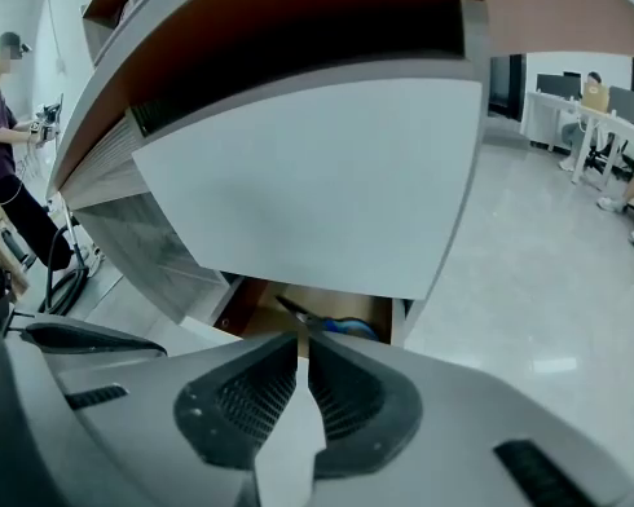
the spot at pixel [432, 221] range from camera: 83 millimetres
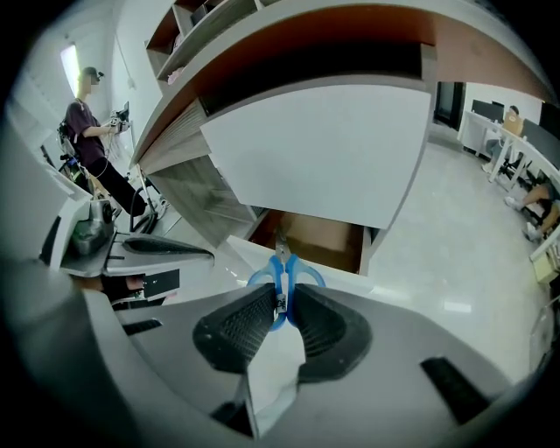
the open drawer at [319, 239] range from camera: 255 millimetres
